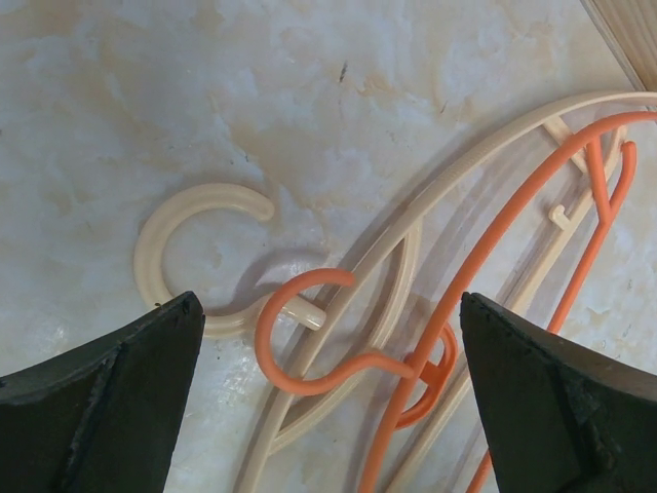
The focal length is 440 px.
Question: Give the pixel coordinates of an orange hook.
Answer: (301, 387)

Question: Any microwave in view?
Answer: no

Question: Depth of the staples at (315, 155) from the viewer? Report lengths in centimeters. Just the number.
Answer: not in view

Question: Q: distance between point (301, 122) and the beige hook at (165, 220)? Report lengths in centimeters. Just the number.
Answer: 6.9

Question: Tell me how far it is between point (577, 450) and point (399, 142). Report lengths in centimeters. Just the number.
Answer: 15.8

